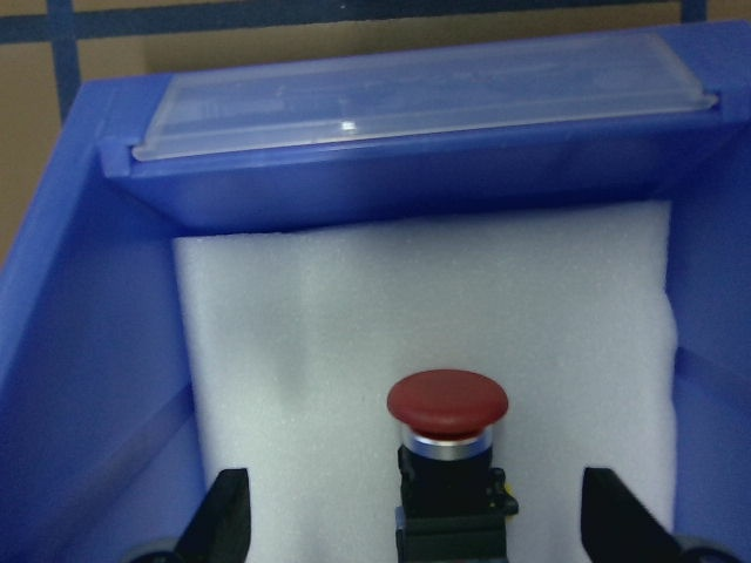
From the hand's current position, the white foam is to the right.
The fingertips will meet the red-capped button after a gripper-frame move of 0.007 m right, 0.020 m up and 0.009 m forward.
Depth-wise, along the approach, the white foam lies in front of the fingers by 0.036 m.
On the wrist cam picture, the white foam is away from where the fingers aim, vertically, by 0.047 m up.
